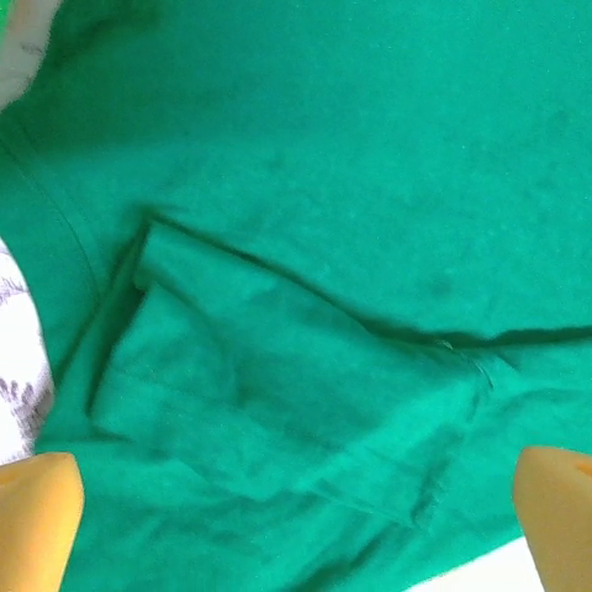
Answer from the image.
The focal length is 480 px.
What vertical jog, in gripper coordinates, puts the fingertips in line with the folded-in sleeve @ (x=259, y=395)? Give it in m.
Down by 0.044 m
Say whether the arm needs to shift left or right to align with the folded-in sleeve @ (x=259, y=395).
Left
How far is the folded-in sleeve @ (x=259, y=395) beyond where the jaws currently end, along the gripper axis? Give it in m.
About 0.082 m
